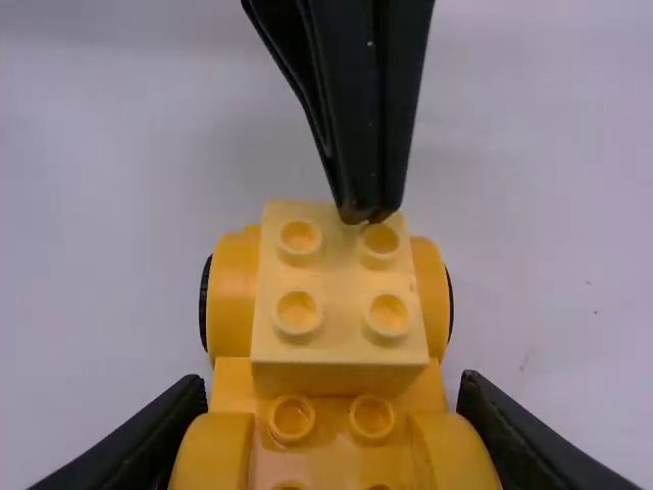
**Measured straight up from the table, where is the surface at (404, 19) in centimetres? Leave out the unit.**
8.2

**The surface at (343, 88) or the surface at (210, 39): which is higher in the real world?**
surface at (343, 88)

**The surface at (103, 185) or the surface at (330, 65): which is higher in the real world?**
surface at (330, 65)

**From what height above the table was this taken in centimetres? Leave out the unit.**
10.7

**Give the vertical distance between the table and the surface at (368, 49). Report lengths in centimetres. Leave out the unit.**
7.8

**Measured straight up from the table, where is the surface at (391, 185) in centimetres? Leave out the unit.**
6.0

